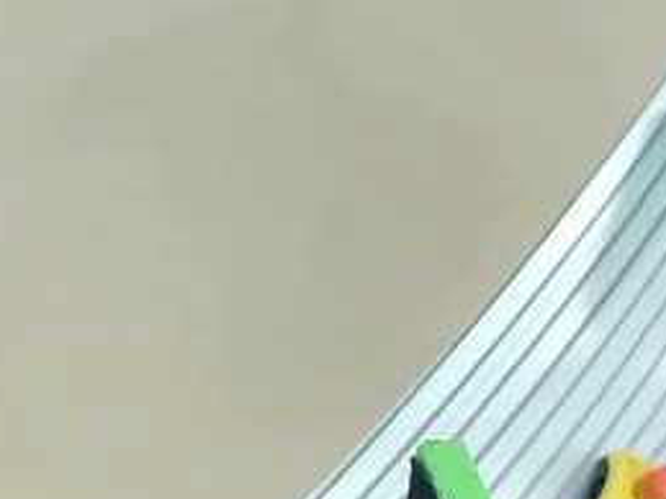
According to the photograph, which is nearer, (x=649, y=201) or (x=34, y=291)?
(x=34, y=291)

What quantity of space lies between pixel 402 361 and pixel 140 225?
0.776ft

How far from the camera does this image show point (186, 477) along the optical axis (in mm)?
685

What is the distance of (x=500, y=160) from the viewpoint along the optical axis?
81.7 cm

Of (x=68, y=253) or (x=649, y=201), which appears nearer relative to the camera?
(x=68, y=253)

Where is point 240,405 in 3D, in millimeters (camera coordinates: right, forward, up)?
(-69, 709, -120)

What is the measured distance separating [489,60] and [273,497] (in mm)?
432

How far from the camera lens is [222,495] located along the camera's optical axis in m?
0.687

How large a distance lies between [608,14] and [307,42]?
1.034 feet

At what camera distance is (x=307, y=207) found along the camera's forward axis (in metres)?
0.765

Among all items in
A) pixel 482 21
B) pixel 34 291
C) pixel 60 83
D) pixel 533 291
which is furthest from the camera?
pixel 533 291

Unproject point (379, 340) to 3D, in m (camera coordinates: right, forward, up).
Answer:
(0.038, 0.747, -0.073)

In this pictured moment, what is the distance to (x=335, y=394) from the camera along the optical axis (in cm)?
72.7

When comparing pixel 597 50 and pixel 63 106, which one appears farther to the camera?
pixel 597 50

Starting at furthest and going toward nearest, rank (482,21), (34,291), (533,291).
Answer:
(533,291) → (482,21) → (34,291)

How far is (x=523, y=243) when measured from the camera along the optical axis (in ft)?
2.624

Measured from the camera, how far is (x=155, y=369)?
27.65 inches

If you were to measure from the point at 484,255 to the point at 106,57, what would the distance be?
0.362 m

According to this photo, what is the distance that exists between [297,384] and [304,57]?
28.3cm

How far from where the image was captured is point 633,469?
0.855 meters

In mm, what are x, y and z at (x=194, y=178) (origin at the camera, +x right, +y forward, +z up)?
(-112, 751, 57)

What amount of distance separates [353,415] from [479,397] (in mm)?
218

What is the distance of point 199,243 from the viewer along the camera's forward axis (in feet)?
2.419
